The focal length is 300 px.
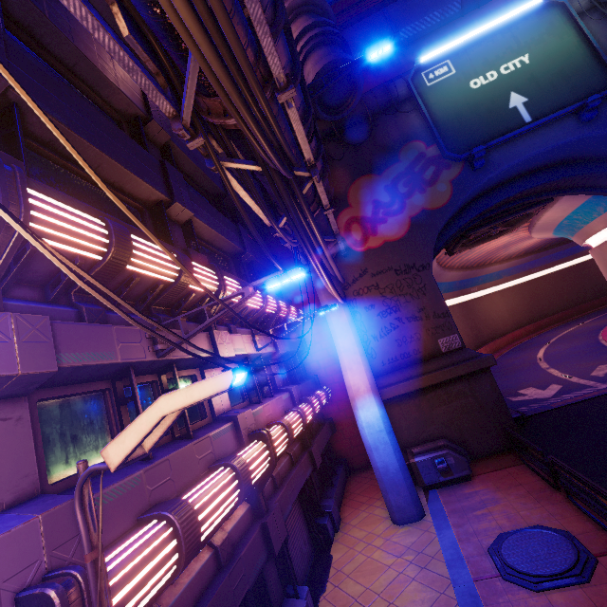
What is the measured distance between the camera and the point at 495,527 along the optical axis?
8.70 meters

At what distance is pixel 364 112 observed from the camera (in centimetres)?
1653

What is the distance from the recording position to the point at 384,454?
10.7 meters

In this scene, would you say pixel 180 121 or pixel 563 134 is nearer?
pixel 180 121

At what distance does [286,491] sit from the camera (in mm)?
8836

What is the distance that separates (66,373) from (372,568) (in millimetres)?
9682

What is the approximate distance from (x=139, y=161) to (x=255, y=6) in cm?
528

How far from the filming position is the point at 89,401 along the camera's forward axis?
500 cm

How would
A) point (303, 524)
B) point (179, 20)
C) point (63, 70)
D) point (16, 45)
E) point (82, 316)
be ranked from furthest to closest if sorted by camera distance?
1. point (303, 524)
2. point (63, 70)
3. point (16, 45)
4. point (82, 316)
5. point (179, 20)

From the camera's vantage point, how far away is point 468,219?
17.2 m

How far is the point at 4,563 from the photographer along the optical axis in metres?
2.77

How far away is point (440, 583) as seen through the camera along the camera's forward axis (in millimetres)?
7477

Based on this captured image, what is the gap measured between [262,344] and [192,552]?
7449mm

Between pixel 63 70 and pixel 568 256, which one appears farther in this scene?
pixel 568 256

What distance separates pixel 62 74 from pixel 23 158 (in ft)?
14.1

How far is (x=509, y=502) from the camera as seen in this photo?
9.57 metres

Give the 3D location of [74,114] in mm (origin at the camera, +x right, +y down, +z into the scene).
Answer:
(-4681, -3867, 6203)

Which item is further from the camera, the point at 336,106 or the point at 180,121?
the point at 336,106

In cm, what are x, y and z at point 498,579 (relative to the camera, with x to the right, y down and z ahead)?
(452, 641, 704)

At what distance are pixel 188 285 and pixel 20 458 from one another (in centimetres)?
421

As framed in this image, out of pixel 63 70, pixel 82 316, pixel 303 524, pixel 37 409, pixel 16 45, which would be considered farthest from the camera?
pixel 303 524

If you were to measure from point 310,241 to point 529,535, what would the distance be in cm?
944

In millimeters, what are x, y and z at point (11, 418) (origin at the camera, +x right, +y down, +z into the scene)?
(-3538, 1398, 3682)
